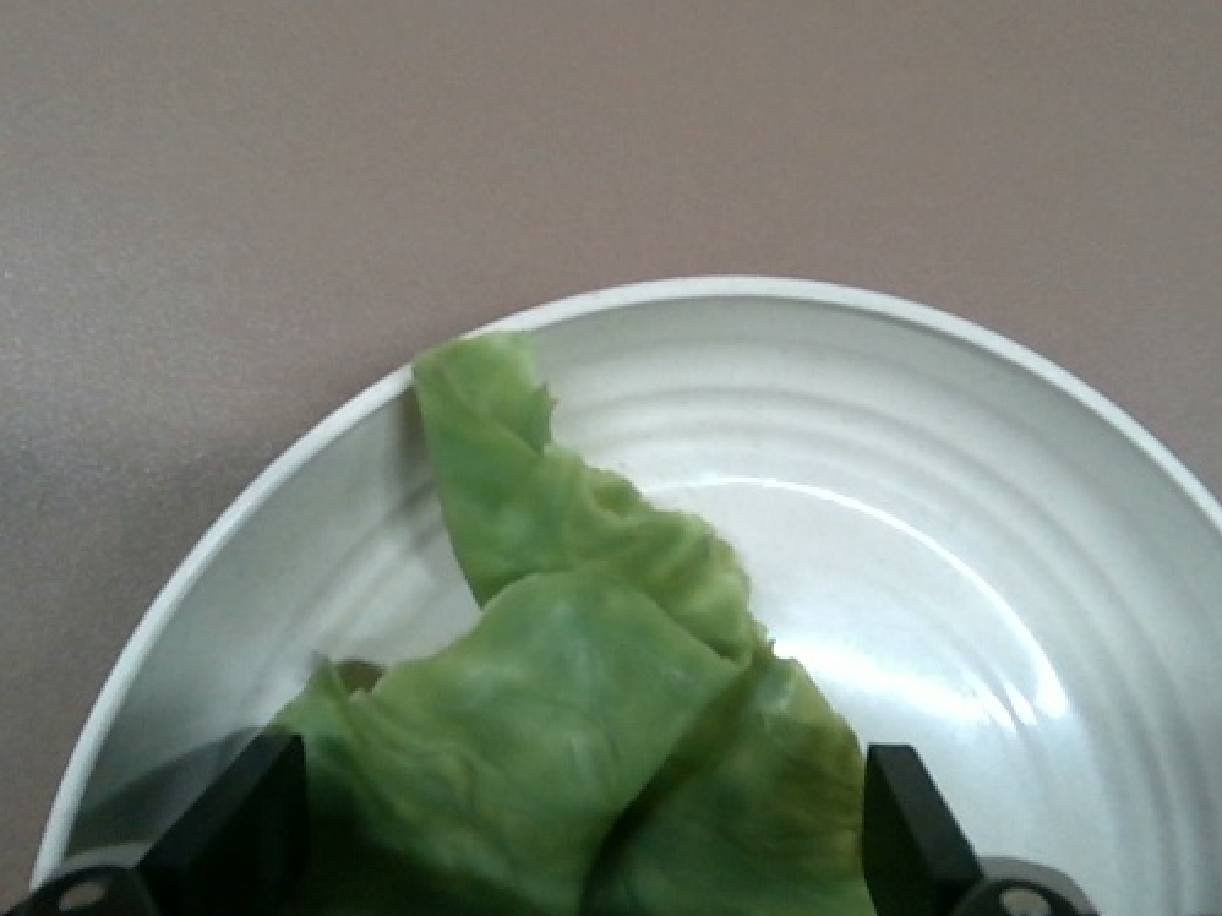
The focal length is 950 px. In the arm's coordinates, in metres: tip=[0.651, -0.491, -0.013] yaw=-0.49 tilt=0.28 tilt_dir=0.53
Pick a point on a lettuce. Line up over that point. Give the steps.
Lettuce: pixel (593, 804)
Where the gripper would land: (587, 788)
Error right in the picture ~ -0.002 m
Error up in the picture ~ 0.006 m
Picture right, in the arm's axes = (cos(yaw), sin(yaw)) = (cos(-0.49), sin(-0.49)) = (0.882, -0.471)
Picture up, in the arm's axes = (-sin(yaw), cos(yaw)) = (0.471, 0.882)
Move = error right * picture right + error up * picture up = -0.002 * (0.882, -0.471) + 0.006 * (0.471, 0.882) = (0.001, 0.006) m
Goal = tip + move = (0.651, -0.491) + (0.001, 0.006) = (0.652, -0.485) m
Distance to move = sqrt(0.001**2 + 0.006**2) = 0.006 m
Lined up before moving (within 0.02 m)? 0.006 < 0.02, so yes
